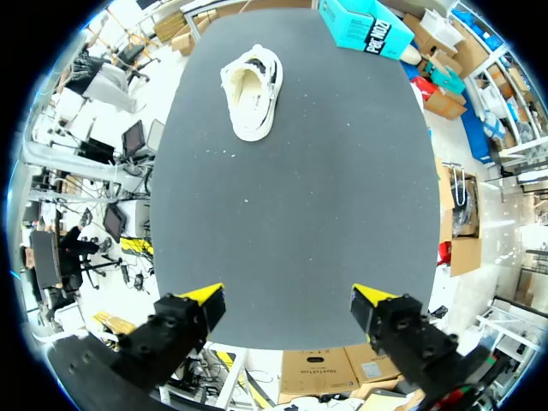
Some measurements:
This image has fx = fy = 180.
> Distance of pixel <244, 193> from the lens? Reply in plain English.
As far as I can tell, pixel <244, 193> is 331 millimeters from the camera.
> From where the camera sits, does pixel <193, 318> lie nearer than pixel <321, 68>? Answer yes or no.
Yes.
> what depth is pixel <319, 252> at
Reply in plain English.
The camera's distance to pixel <319, 252> comes out to 328 millimeters.
